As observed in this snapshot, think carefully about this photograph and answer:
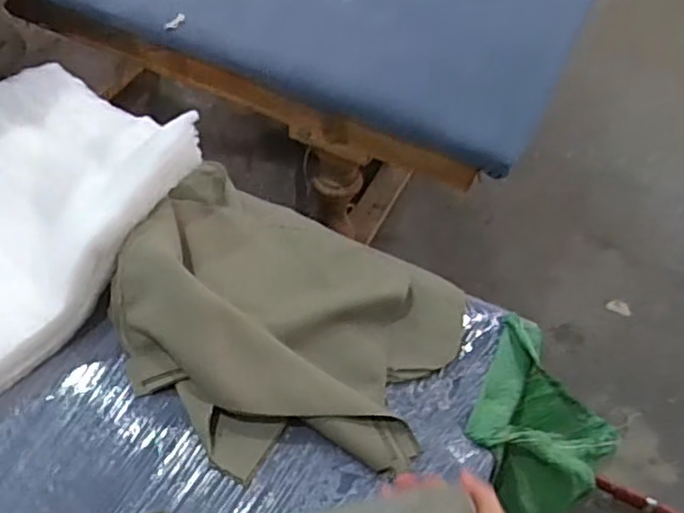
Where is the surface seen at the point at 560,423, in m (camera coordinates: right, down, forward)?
(0.339, 0.264, 1.006)

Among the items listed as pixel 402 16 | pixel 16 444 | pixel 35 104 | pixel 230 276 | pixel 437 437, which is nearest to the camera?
pixel 16 444

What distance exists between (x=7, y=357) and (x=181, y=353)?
0.233 metres

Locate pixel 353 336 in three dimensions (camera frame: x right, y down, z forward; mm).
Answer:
(15, 121, 949)

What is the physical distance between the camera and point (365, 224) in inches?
79.21

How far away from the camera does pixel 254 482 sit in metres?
0.806

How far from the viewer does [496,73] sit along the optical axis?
3.929ft

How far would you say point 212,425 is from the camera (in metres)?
0.830

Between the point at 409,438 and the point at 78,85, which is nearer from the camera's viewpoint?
the point at 409,438

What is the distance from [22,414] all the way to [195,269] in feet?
1.142

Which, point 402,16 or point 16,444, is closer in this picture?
point 16,444

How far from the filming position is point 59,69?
4.053 ft

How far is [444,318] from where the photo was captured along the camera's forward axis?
3.336 ft

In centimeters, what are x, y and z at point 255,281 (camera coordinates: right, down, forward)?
(-14.0, 4.2, 101.7)

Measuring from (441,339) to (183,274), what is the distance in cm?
40.4

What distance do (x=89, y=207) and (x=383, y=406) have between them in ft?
1.736

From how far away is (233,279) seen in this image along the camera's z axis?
1.021 m

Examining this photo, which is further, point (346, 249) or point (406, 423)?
point (346, 249)

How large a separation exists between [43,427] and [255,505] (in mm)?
309

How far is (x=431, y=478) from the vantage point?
638 mm

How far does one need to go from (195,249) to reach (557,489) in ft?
2.208

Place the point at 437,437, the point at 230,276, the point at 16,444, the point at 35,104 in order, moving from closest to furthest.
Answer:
the point at 16,444
the point at 437,437
the point at 230,276
the point at 35,104

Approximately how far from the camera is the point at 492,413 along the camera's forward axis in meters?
0.942
